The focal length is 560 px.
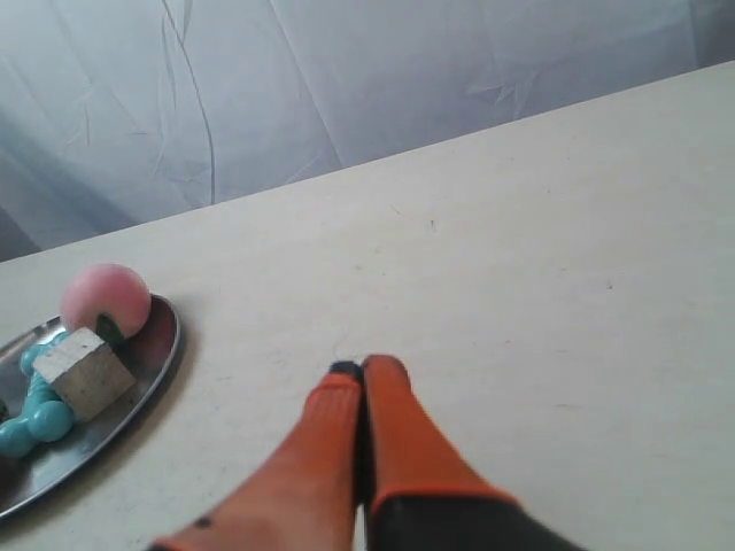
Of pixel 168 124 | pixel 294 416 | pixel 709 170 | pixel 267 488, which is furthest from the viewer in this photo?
pixel 168 124

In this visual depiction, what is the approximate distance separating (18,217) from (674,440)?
3.489 feet

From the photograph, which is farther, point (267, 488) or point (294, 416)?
point (294, 416)

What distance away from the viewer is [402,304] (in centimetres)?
43.8

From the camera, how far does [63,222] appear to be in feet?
3.261

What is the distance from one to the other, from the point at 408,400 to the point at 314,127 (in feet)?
2.473

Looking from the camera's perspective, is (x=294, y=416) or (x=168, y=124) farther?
(x=168, y=124)

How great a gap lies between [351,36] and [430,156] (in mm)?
215

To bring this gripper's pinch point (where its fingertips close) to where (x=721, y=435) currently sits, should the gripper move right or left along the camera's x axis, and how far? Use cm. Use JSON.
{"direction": "right", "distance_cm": 17.0}

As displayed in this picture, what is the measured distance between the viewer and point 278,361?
1.433ft

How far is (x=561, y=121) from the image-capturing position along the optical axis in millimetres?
596

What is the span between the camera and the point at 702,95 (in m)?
0.535

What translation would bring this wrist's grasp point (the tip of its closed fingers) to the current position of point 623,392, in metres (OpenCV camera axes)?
(0.140, 0.044, 0.189)

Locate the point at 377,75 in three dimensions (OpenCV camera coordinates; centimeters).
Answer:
(1.5, -23.7, 75.7)

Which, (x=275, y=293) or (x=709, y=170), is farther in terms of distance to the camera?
(x=275, y=293)

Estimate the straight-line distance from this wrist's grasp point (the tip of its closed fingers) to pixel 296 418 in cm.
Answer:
27.5

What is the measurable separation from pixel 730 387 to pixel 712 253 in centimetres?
11.1

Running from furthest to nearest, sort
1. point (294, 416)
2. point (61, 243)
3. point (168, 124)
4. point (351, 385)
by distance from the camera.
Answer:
point (61, 243) → point (168, 124) → point (294, 416) → point (351, 385)

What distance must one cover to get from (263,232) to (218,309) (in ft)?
0.422

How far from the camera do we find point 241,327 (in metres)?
0.493

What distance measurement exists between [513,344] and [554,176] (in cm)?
21.0

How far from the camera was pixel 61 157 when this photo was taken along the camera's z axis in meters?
0.919

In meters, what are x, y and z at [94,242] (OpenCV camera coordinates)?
(-0.376, -0.014, 0.791)

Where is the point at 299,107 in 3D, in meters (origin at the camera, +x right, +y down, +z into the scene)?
(-0.094, -0.206, 0.801)

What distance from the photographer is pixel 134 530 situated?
0.352m

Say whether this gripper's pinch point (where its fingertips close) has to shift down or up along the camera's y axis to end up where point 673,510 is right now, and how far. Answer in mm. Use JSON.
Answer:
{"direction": "down", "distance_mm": 82}

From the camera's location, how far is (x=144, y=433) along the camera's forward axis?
0.424 m
